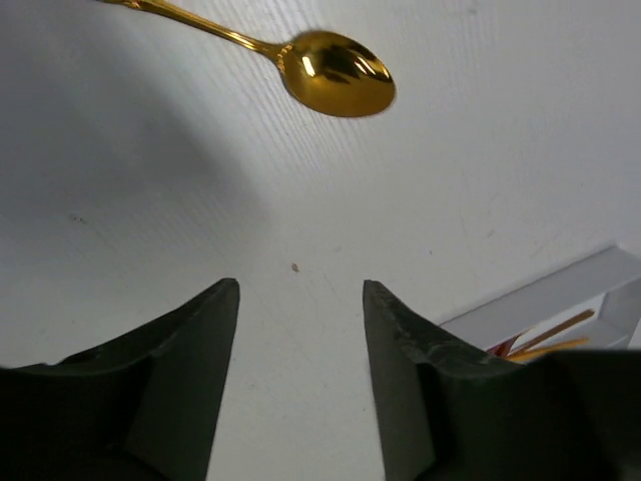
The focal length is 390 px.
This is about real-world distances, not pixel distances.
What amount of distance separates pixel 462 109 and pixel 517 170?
7.3 centimetres

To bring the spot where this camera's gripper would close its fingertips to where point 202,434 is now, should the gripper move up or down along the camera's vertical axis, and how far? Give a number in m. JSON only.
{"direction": "down", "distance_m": 0.036}

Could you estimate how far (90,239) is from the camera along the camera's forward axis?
192 mm

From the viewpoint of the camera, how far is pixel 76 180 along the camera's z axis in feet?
0.578

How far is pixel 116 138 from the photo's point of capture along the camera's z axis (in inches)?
6.82

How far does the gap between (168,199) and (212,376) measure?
108 mm

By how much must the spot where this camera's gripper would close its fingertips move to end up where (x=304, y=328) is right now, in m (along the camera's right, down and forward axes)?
(0.000, 0.042, 0.127)

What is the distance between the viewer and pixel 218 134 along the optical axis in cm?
18.8

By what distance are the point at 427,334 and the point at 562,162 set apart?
257 millimetres

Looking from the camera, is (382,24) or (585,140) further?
(585,140)

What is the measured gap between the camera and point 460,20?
0.656 ft

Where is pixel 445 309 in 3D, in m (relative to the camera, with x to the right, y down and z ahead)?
(0.108, 0.053, 0.322)

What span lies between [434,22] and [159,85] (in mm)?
137

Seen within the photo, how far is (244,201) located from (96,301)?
96mm

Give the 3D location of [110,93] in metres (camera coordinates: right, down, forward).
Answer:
(-0.085, -0.063, 0.164)

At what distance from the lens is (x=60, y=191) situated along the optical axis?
0.579 feet

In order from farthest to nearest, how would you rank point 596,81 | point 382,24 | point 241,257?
point 596,81, point 241,257, point 382,24

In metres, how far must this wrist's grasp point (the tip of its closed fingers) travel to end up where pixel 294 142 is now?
0.088

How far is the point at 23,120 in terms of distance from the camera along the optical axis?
0.518ft

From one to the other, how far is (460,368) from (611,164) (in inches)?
12.75

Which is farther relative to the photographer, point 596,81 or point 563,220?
point 563,220

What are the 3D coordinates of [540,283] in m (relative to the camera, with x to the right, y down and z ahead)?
(0.201, 0.034, 0.345)

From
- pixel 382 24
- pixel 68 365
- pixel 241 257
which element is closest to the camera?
pixel 68 365

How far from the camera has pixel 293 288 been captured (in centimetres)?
25.4

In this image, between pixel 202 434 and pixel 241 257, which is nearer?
pixel 202 434

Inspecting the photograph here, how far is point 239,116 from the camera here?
18.7 centimetres

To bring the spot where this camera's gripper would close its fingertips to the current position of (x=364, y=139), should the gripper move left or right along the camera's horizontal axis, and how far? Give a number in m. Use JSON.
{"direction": "right", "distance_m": 0.033}
